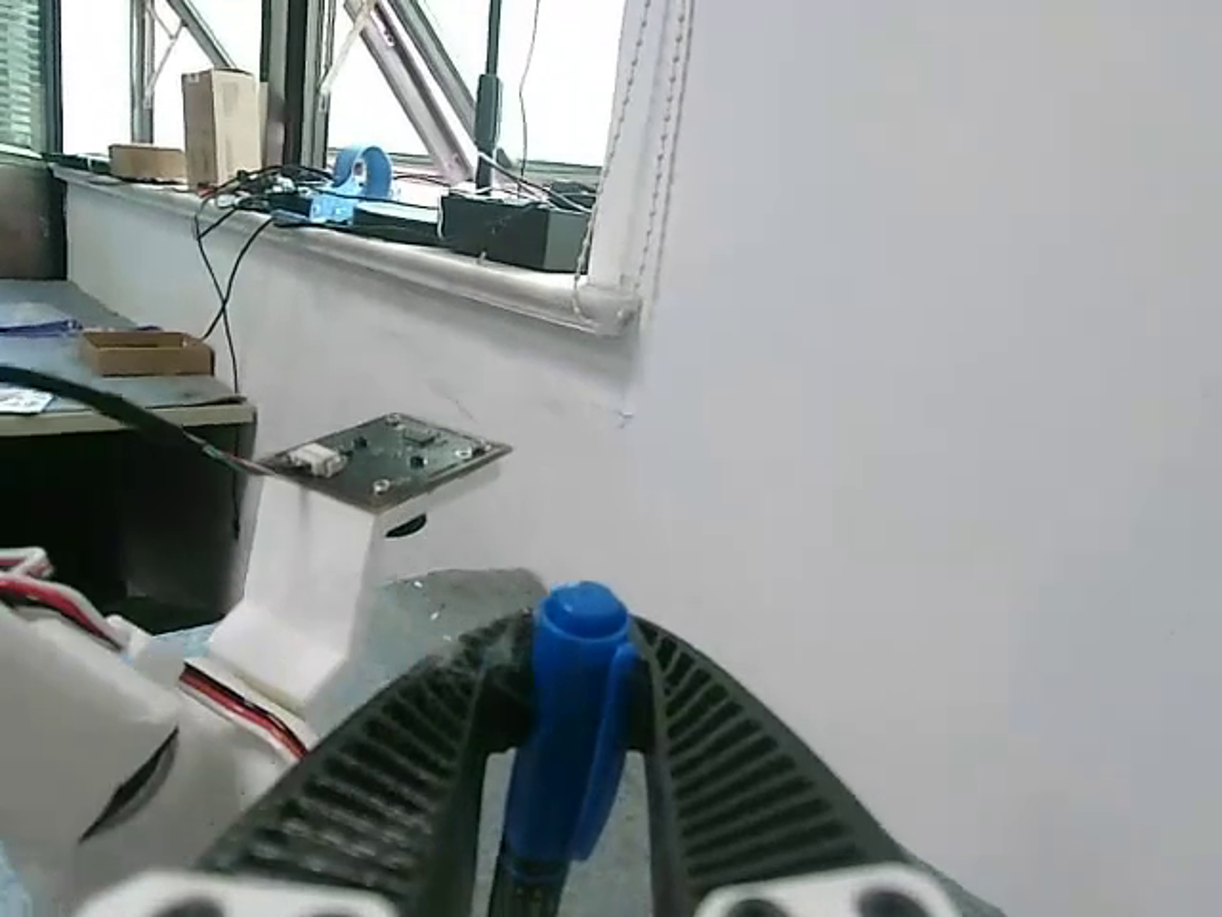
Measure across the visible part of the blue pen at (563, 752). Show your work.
True size ≈ 1.4 cm
Endpoints: (522, 746), (622, 762)
Size in pixels = √((622 − 522)² + (762 − 746)²) = 101 px
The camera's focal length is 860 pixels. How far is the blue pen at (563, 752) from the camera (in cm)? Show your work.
Depth = focal length × true size / size in pixels = 860 × 1.4 / 101 = 11.9 cm
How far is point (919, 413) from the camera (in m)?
0.520
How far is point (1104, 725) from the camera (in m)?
0.455
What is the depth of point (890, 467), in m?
0.536
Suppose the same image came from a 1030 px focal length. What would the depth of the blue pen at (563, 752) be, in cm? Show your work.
Depth = focal length × true size / size in pixels = 1030 × 1.4 / 101 = 14.3 cm
